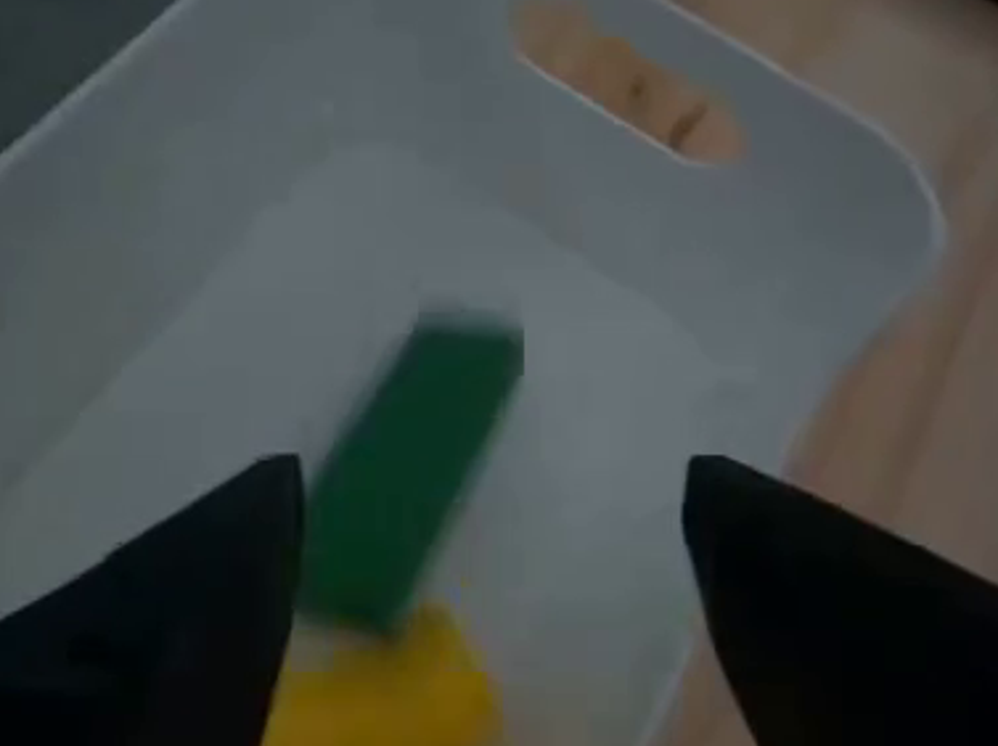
<question>In the photo, compared with the green bar at pixel (411, 464), is the yellow block at pixel (377, 712) down or up?
[a] up
[b] down</question>
<answer>b</answer>
<question>Given a maximum jaw aperture of 0.018 m, is the green bar at pixel (411, 464) too wide to be grasped between the jaws?
[a] No
[b] Yes</question>
<answer>b</answer>
